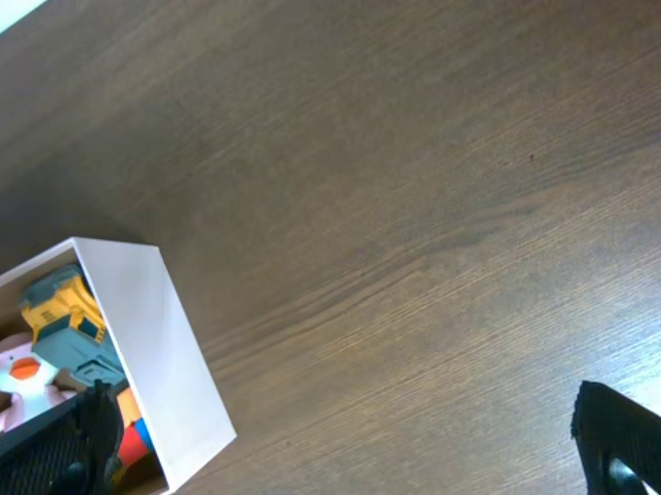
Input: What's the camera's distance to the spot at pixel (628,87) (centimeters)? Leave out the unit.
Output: 34.6
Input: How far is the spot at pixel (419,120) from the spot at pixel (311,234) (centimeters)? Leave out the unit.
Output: 13.3
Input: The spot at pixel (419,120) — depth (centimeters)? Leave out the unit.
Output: 37.5
